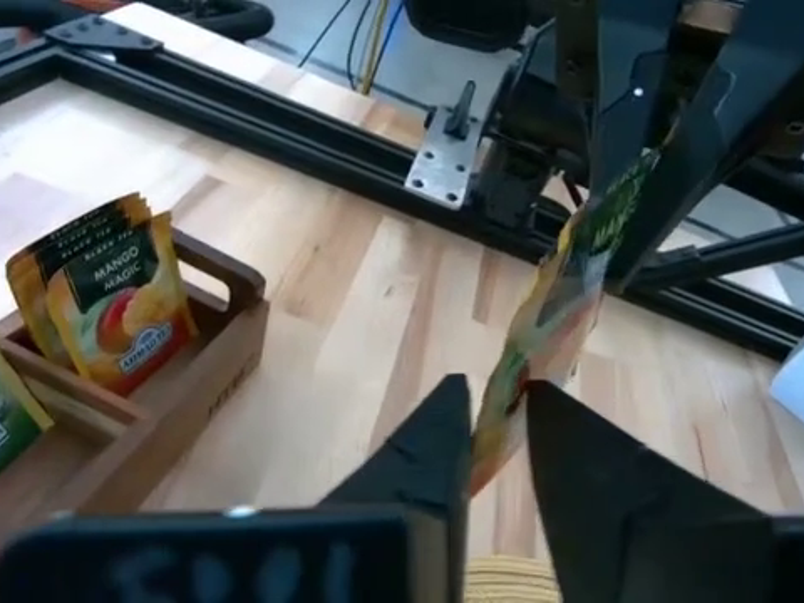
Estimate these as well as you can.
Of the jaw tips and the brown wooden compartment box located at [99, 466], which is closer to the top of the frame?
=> the jaw tips
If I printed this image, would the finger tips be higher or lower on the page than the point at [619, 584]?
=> higher
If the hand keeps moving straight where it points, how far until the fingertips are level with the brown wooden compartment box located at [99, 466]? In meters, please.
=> 0.068
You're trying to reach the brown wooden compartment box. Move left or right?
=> left
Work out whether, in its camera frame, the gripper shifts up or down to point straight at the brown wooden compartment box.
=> down
